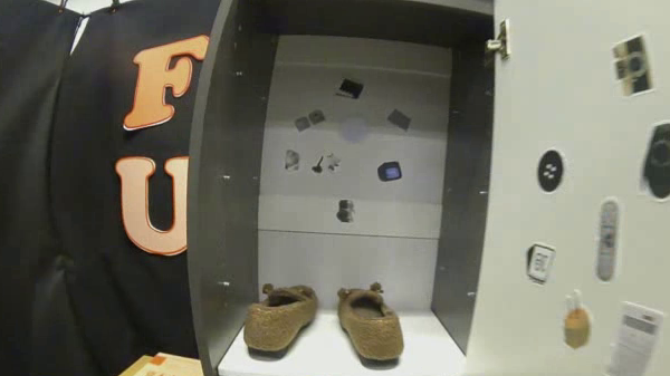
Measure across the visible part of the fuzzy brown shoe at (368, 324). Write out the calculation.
Actual size ≈ 8.0 cm
Endpoints: (342, 329), (398, 319)
Apparent size = √((398 - 342)² + (329 - 319)²) = 57 px
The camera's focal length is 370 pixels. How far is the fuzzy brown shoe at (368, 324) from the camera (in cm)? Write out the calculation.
Distance = focal length × actual size / apparent size = 370 × 8.0 / 57 = 51.9 cm
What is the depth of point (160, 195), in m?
0.75
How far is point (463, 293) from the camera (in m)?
0.53
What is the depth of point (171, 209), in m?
0.76
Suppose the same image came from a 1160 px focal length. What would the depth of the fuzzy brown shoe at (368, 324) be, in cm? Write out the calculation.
Distance = focal length × actual size / apparent size = 1160 × 8.0 / 57 = 162.8 cm
